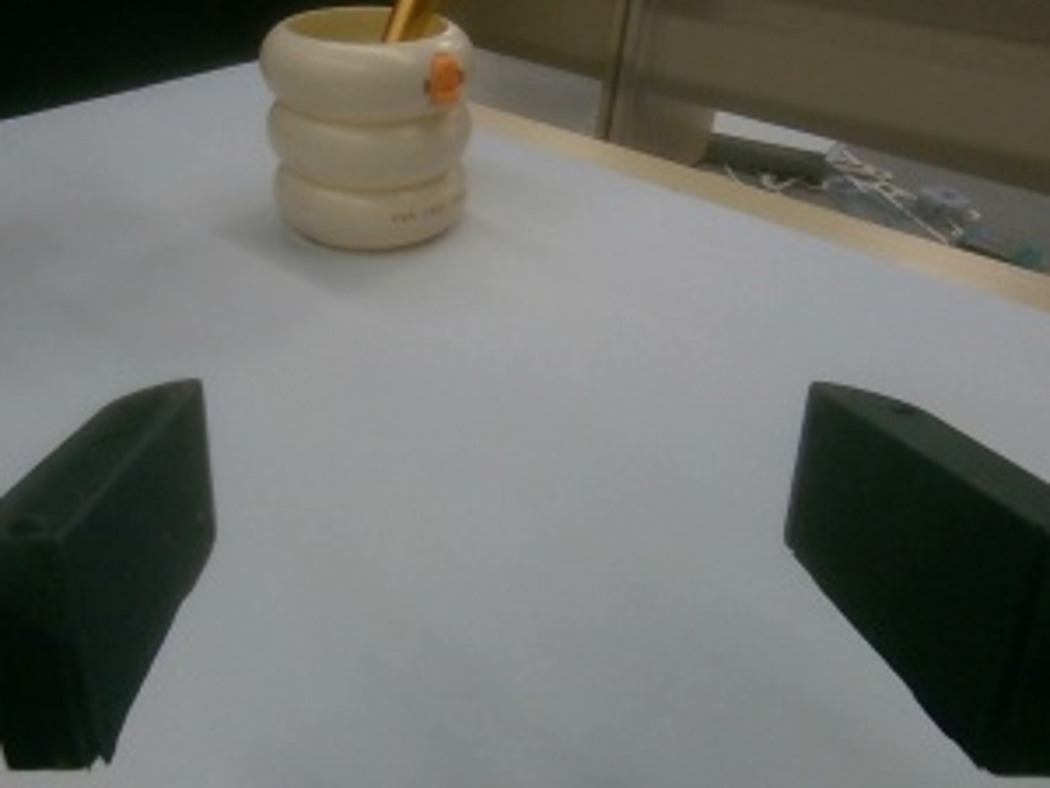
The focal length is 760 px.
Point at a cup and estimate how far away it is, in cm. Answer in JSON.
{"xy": [372, 120], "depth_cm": 34.6}
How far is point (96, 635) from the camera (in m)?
0.069
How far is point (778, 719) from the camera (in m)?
0.194
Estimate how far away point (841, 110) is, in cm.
150.3
